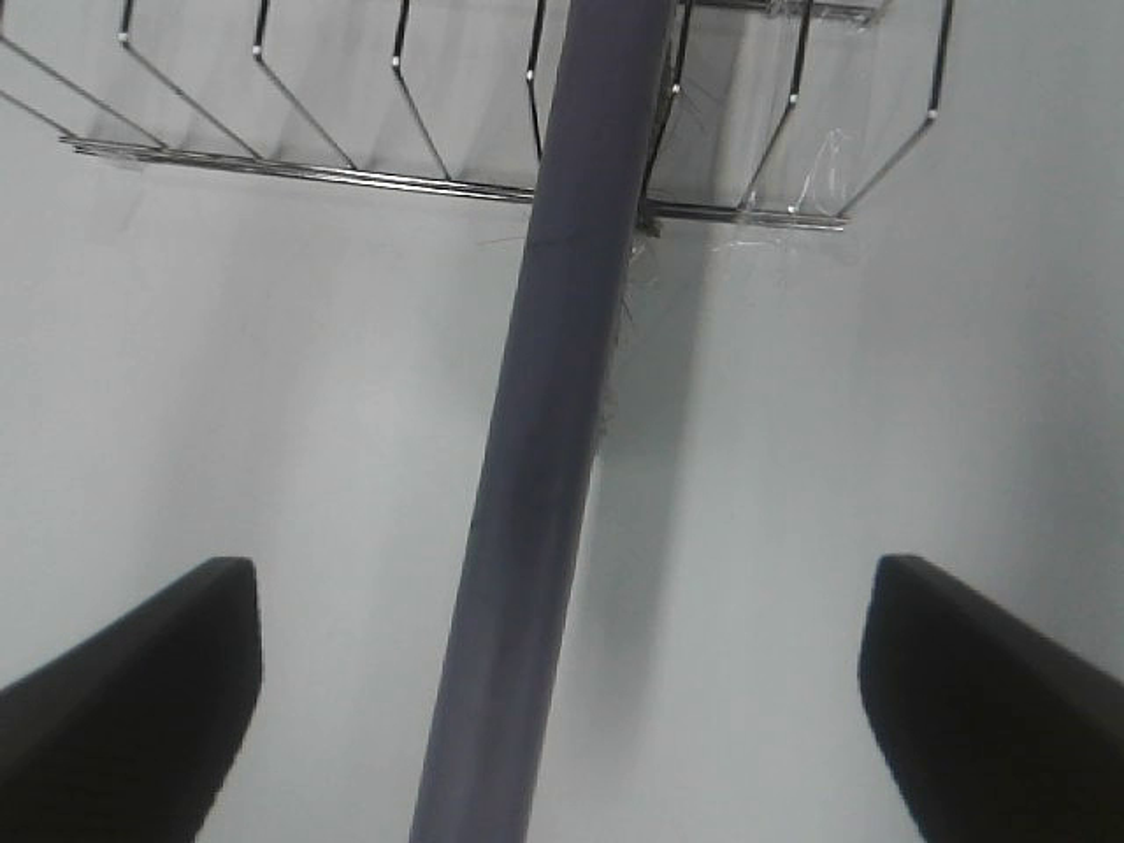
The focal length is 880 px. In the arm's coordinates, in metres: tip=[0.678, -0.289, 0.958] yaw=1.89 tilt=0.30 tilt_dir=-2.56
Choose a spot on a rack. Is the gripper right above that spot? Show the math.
Rack: at (150, 148)
Spot straight below the gripper: (594, 429)
Error right in the image ≈ -0.176 m
Error up in the image ≈ 0.108 m
Image right, in the arm's axes = (cos(yaw), sin(yaw)) = (cos(1.89), sin(1.89)) = (-0.314, 0.949)
Image up, in the arm's axes = (-sin(yaw), cos(yaw)) = (-0.949, -0.314)
Move = error right × image right + error up × image up = -0.176 × (-0.314, 0.949) + 0.108 × (-0.949, -0.314) = (-0.047, -0.201) m
New position = tip + move = (0.678, -0.289) + (-0.047, -0.201) = (0.631, -0.490) m
Length of the move = √((-0.047)² + (-0.201)²) = 0.206 m
Lined up (within 0.02 m)? 0.206 ≥ 0.02, so no
